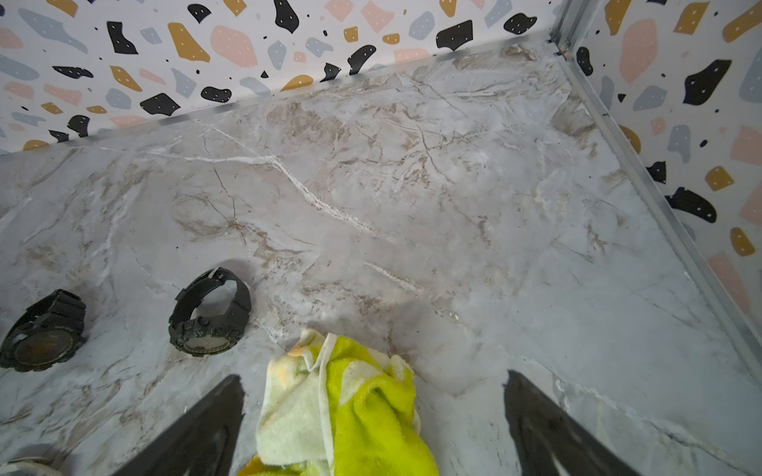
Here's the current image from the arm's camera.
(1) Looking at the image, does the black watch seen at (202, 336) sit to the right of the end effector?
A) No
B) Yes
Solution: A)
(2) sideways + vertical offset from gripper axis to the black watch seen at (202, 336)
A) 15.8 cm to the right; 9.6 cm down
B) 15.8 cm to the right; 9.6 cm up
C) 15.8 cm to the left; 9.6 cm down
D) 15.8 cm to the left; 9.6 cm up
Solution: C)
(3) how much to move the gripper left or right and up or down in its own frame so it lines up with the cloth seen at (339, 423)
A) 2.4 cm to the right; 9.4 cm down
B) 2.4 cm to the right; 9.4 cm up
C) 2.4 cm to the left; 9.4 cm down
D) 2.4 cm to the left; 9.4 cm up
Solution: C)
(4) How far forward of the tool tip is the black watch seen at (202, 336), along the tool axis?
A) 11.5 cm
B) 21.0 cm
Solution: A)
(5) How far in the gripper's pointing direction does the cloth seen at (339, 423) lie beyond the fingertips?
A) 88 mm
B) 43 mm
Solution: B)
